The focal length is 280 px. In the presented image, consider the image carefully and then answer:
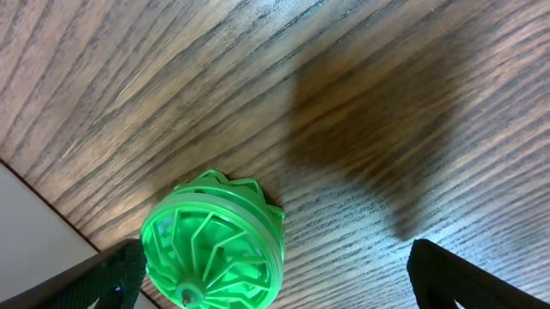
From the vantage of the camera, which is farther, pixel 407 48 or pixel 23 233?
pixel 23 233

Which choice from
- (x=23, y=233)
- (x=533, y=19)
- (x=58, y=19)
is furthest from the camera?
(x=23, y=233)

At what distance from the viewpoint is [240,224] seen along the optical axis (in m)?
0.084

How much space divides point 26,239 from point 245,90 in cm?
11.4

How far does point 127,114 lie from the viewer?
0.104 meters

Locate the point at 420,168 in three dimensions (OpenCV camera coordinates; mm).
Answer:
(50, 5, 94)

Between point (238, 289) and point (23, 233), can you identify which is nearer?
point (238, 289)

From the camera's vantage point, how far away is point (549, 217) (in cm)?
9.4

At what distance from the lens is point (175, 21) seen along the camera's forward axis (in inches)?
3.54

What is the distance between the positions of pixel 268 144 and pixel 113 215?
0.260 feet

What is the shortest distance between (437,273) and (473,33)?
0.226 ft

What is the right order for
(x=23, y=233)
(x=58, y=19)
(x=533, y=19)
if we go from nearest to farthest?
(x=533, y=19) → (x=58, y=19) → (x=23, y=233)

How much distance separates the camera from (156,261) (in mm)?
94

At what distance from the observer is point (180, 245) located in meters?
0.088

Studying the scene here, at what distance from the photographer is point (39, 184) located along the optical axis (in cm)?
12.3

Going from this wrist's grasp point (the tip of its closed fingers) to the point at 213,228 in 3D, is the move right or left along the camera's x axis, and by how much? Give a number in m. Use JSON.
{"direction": "left", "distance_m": 0.018}

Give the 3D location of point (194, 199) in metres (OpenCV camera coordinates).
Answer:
(-0.024, 0.014, 0.086)

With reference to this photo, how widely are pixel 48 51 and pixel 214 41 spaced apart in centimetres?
6.3

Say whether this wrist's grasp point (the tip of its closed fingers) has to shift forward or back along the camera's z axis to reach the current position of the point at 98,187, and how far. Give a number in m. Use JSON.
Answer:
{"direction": "forward", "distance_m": 0.024}

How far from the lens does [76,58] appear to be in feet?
0.327

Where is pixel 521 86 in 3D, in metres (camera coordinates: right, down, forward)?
(0.073, -0.020, 0.081)

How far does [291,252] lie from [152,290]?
7.5cm

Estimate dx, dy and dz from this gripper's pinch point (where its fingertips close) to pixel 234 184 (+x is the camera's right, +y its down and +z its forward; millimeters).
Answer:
(-14, -23, 7)

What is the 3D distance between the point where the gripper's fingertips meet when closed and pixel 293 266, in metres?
0.027

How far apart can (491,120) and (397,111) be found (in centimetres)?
2.8

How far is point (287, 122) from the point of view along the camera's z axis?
0.096 meters

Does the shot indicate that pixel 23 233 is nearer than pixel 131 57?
No
